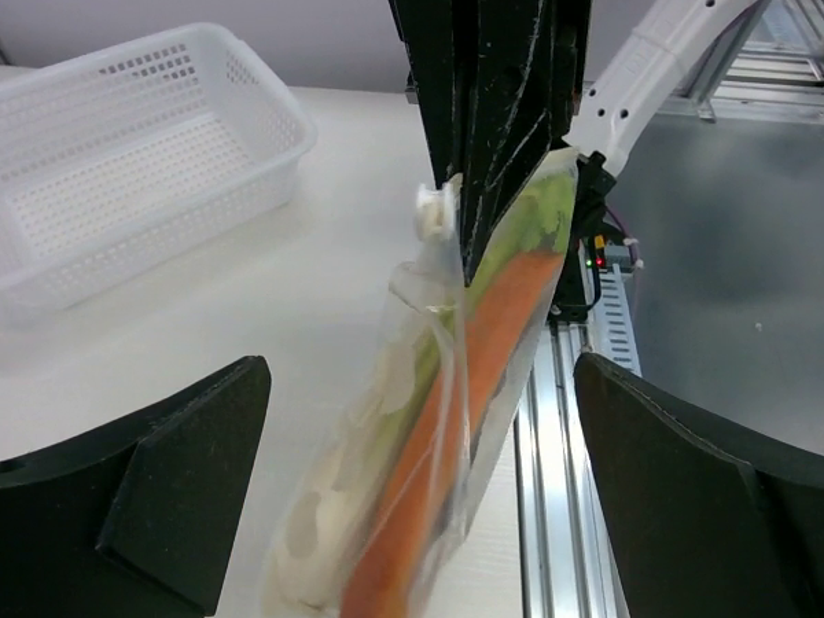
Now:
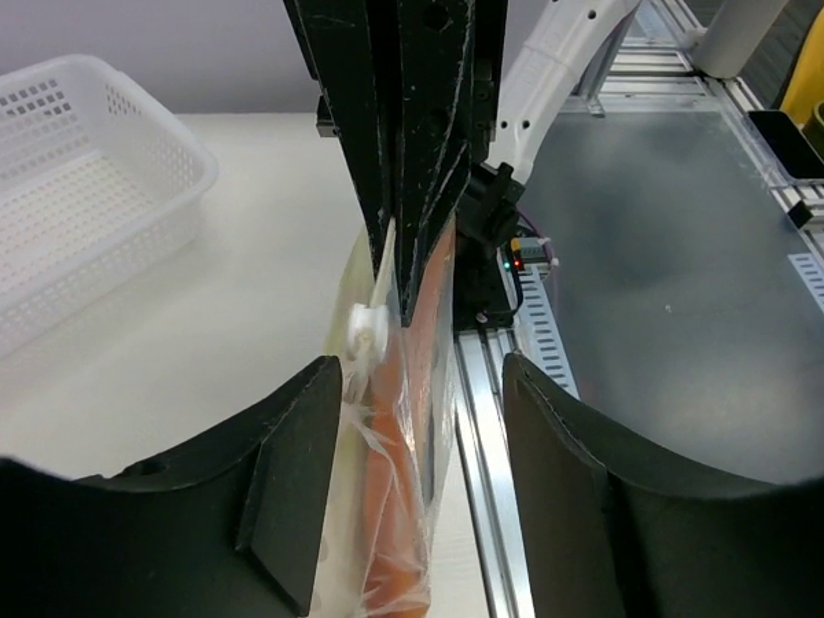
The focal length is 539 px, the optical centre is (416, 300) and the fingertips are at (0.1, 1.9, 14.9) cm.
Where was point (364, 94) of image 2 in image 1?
[442, 50]
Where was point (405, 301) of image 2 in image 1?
[466, 258]
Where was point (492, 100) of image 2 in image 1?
[574, 69]
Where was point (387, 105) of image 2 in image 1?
[465, 63]
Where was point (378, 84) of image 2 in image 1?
[456, 40]
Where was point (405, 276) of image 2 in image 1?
[468, 233]
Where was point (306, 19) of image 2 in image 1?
out of view
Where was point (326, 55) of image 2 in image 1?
[409, 11]
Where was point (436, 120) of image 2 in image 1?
[509, 78]
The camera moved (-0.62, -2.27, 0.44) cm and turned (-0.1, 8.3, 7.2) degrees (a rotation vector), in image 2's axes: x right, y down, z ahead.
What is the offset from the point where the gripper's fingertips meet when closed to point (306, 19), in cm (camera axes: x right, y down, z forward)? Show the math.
In image 1: out of view, so can't triangulate
Depth by eye ≈ 16.0 cm
Right of the camera = (x - centre x) · depth / focal length = (306 - 416) · 16.0 / 539 = -3.3 cm
Down from the camera = (y - centre y) · depth / focal length = (19 - 300) · 16.0 / 539 = -8.3 cm
Offset = (right, down, depth) - fingertips = (-3.3, -8.3, 16.0) - (0.1, 1.9, 14.9) = (-3.4, -10.2, 1.1) cm
Would the fingertips close on that exact spot? no
